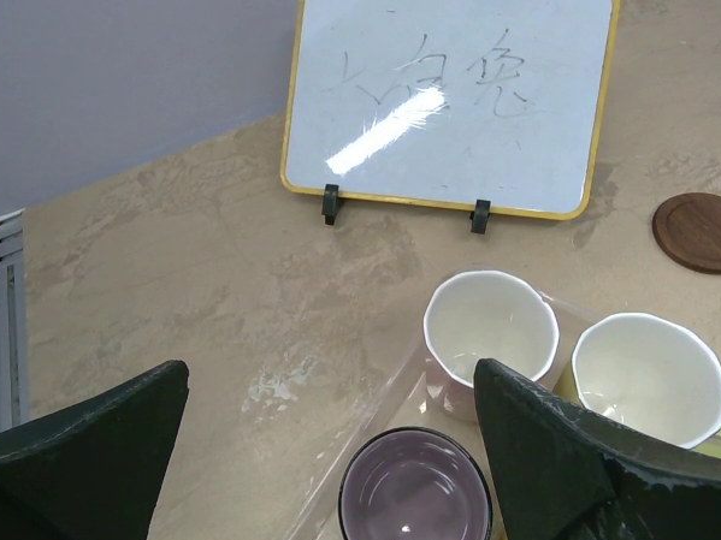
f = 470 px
Prompt: Using the wrist camera's axes, express the position of the whiteboard seen at <449, 102> relative to the dark brown coaster seen at <692, 225> as left/right, up/down and forward/back distances. (Unit: mm)
Response: left 224 millimeters, up 119 millimeters and forward 14 millimeters

Prompt: Is the gripper to the left or right of the mauve cup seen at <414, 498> in the image?
Response: left

Prompt: When the mauve cup is moved to the whiteboard seen at <449, 102>, is the motion up or down in the image?
Response: up

Prompt: If the camera-carrying gripper advances 50 millimeters, do the fingertips travel past the point even with the mauve cup? (yes/no)
Response: yes

